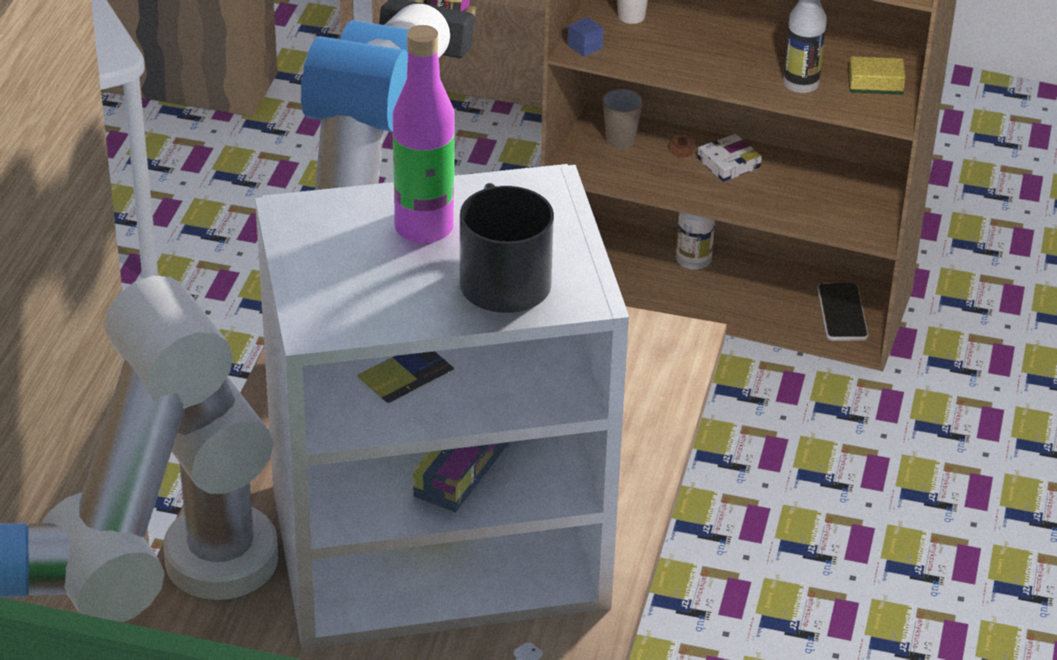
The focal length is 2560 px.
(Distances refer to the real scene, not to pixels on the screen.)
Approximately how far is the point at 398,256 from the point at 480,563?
40.5 cm

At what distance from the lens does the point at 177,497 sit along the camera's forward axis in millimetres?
4160

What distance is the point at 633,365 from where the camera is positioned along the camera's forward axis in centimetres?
305.3

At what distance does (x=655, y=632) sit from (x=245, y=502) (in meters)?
1.367

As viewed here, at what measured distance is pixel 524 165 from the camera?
15.957 feet

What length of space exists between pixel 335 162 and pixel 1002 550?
1675 mm

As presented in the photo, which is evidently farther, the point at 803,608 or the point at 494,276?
the point at 803,608

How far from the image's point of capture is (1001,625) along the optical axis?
13.062 ft

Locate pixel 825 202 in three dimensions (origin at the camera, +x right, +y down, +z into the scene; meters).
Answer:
(0.507, -0.218, 4.379)

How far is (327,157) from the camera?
9.382 ft

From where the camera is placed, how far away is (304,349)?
2438 mm

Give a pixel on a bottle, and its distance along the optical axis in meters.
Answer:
(424,145), 2.487 meters

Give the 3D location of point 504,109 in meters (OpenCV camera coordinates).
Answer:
(-0.046, -0.431, 5.001)

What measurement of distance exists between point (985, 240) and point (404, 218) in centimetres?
237.0

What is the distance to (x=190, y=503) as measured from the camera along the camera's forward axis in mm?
2700

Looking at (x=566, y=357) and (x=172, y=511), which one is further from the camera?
(x=172, y=511)

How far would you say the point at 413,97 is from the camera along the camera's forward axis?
2.466 meters
